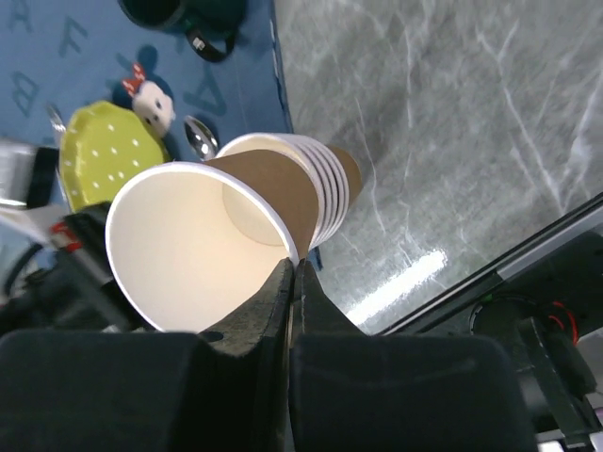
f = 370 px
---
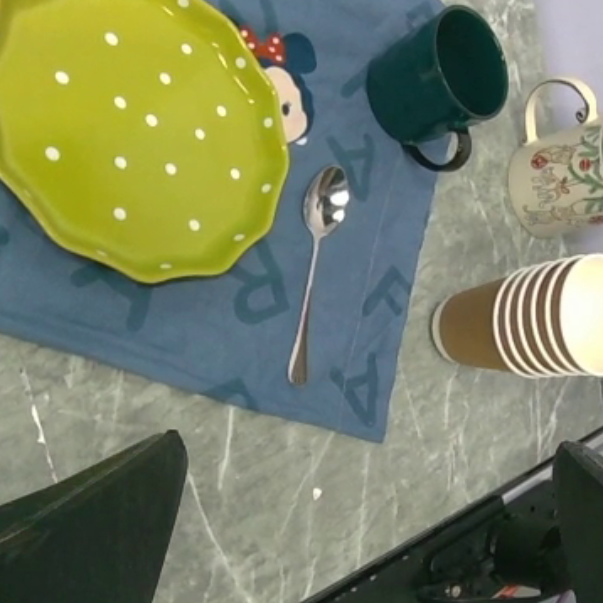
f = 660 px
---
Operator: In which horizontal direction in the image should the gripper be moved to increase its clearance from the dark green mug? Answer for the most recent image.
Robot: Left
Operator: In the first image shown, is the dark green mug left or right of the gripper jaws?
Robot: Left
